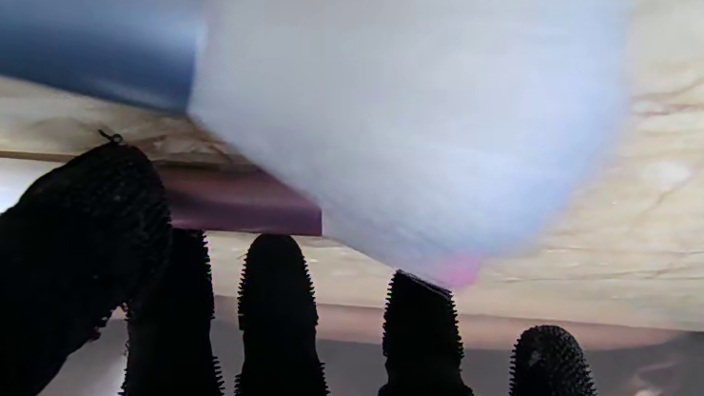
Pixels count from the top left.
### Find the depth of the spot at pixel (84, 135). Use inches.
Roughly 3.6 inches.

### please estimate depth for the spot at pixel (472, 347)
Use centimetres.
The camera is 41.5 centimetres from the spot at pixel (472, 347).

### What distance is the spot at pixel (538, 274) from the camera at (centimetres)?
The depth is 20.8 centimetres.

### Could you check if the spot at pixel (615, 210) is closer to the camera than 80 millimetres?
No.

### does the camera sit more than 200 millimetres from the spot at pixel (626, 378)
Yes.

